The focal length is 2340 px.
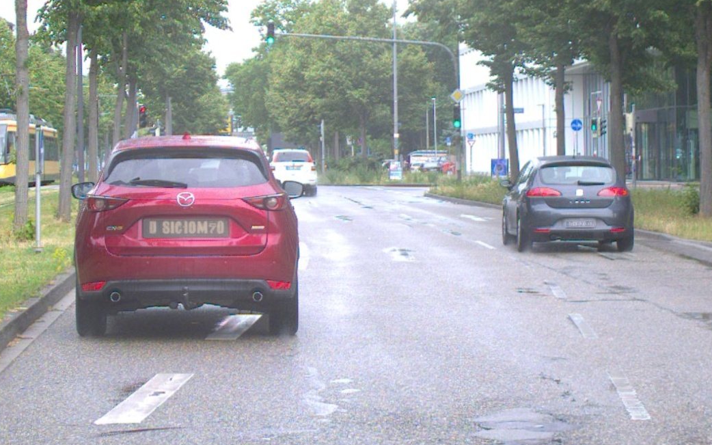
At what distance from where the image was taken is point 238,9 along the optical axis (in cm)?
7484

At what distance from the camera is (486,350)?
18144 millimetres

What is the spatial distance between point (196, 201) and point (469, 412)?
195 inches

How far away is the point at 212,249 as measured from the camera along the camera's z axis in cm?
1807

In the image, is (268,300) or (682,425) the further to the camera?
(268,300)

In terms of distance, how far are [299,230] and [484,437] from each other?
6.13 metres

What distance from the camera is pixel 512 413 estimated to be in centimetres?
1358

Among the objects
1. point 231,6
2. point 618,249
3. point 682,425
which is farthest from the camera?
point 231,6

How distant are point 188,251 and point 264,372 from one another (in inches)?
91.7

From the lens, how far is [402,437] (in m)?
12.5

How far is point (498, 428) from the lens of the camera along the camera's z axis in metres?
12.9

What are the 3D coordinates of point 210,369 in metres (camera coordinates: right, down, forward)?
(-1.01, 1.01, 16.27)

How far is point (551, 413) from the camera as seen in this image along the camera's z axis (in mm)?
13717

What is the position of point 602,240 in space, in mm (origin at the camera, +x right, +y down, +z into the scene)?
(3617, 271, 34557)

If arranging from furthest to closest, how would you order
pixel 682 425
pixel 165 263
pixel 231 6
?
pixel 231 6 > pixel 165 263 > pixel 682 425

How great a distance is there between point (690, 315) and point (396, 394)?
7841 millimetres

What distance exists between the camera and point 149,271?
1803 centimetres

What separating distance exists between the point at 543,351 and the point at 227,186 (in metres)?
2.74

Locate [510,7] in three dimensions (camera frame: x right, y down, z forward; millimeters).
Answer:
(4440, -6162, 67597)

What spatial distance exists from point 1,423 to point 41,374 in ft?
8.44

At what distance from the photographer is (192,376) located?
15777 millimetres

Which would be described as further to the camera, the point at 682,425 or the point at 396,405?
the point at 396,405

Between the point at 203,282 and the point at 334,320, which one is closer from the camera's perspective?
the point at 203,282
